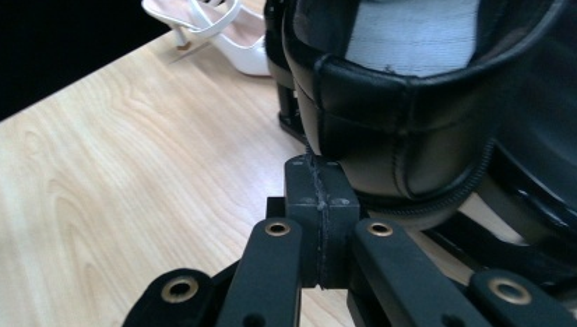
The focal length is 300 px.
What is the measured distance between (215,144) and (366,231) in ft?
0.860

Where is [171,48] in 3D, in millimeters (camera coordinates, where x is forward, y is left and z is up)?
(423, 164, 162)

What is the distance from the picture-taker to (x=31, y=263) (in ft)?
0.860

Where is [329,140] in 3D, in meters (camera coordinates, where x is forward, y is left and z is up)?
(0.102, -0.014, 0.008)

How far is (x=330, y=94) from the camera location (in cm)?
8.4

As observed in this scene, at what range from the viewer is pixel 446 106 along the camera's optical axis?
7.5cm

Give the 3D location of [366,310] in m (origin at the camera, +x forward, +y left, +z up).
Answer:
(0.070, -0.018, -0.034)

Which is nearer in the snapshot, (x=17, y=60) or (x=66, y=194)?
(x=66, y=194)

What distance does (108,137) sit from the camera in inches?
13.31

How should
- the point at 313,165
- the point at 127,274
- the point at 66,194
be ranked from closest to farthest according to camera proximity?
the point at 313,165
the point at 127,274
the point at 66,194

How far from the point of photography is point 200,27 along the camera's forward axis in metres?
0.341

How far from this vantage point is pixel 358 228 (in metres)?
0.073

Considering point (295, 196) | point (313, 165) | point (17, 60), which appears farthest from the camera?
point (17, 60)

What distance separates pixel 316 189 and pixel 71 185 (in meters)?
0.317

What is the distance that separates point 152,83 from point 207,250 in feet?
0.798

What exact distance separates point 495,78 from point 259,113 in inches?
10.78

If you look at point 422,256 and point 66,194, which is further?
point 66,194

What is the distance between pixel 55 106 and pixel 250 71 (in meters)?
0.256

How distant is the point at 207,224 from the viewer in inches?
10.40

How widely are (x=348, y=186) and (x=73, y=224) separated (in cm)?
29.5

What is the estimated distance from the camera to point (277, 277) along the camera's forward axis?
57mm

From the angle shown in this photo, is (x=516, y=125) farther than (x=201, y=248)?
No

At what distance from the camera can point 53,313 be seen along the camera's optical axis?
0.772ft
